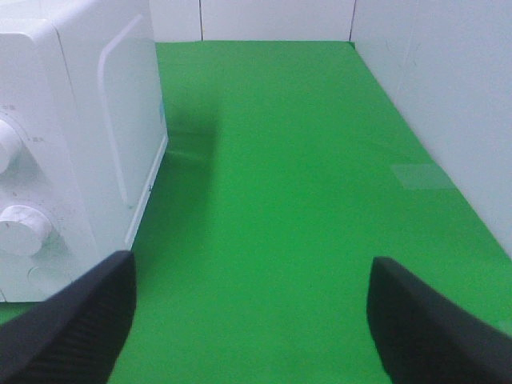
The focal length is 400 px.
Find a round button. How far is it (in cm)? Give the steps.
Location: (26, 228)
Endpoints: (26, 206), (26, 255)
Apparent span = 255 - 206 = 49 px
True span: about 3.8 cm
Depth = focal length * true span / apparent span = 400 * 3.8 / 49 = 31.0 cm
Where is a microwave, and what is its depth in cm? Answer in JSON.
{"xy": [84, 130], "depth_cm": 29.6}
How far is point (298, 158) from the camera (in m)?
0.574
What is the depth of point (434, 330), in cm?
8.6
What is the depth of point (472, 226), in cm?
46.2
